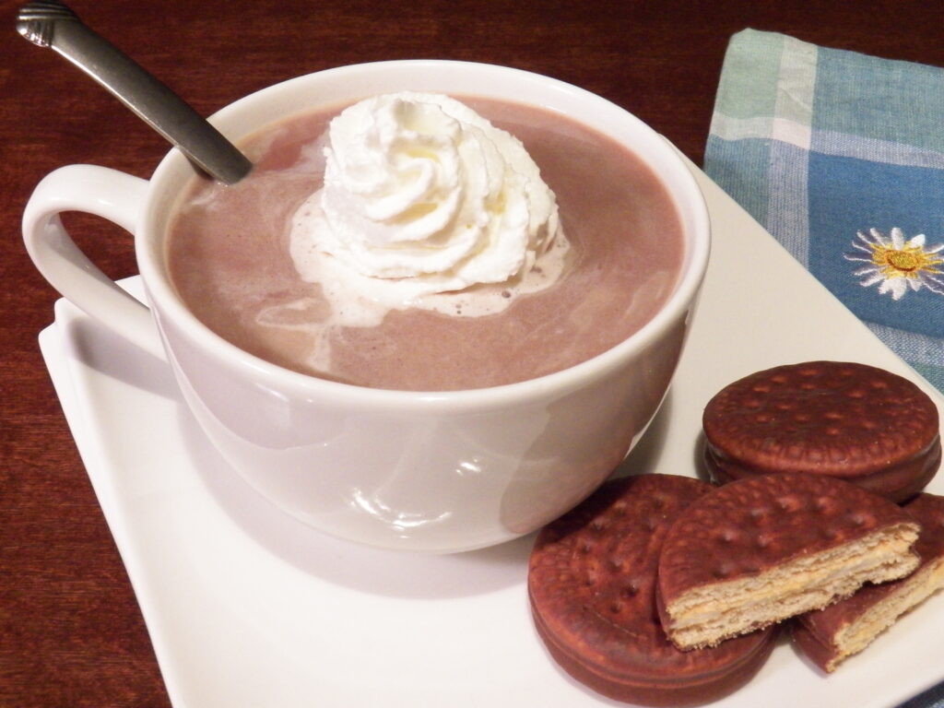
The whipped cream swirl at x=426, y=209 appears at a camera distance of 0.326 metres.
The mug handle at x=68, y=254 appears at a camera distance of 0.351 metres.
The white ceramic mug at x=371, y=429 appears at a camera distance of 0.289 metres.
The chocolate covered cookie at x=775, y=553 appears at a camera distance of 0.306 metres.
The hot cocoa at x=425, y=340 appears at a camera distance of 0.310 metres.
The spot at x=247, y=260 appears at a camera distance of 0.331 metres.
